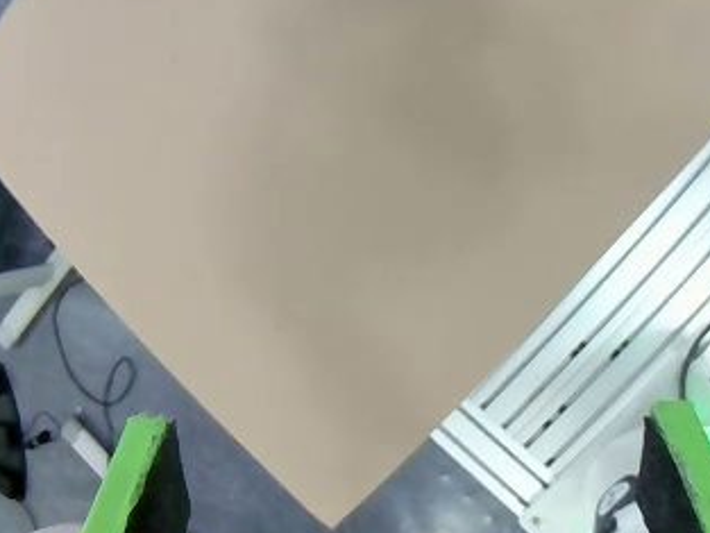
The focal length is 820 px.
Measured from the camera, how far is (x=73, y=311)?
186.1 cm

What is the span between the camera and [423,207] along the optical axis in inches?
26.68

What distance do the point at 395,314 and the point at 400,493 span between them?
107.6cm

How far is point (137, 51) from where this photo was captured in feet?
2.427

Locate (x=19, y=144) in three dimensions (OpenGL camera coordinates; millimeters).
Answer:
(-346, 121, -793)

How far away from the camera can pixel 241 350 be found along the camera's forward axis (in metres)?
0.742

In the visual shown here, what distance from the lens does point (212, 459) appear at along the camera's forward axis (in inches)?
70.84

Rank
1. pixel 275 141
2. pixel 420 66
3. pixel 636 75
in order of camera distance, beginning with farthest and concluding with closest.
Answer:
1. pixel 275 141
2. pixel 420 66
3. pixel 636 75

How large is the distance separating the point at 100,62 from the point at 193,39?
10.4cm

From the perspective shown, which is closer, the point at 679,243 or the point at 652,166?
the point at 652,166

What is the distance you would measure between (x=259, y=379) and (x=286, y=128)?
227mm

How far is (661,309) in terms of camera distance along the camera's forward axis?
0.757 metres

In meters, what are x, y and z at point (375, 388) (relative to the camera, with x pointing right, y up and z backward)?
(0.017, -0.106, -0.708)

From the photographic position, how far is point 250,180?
721mm

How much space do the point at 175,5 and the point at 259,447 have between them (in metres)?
0.415

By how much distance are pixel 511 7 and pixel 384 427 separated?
37.1 centimetres

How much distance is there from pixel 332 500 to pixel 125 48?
1.514ft

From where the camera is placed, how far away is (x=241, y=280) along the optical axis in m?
0.734

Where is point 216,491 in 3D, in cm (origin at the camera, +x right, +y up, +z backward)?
(-31.6, -51.0, -180.7)

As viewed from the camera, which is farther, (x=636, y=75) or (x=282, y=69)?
(x=282, y=69)

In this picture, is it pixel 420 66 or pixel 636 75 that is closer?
pixel 636 75

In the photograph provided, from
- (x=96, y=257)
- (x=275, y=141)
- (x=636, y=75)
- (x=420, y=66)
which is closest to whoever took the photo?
(x=636, y=75)

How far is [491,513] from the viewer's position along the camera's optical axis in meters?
1.628
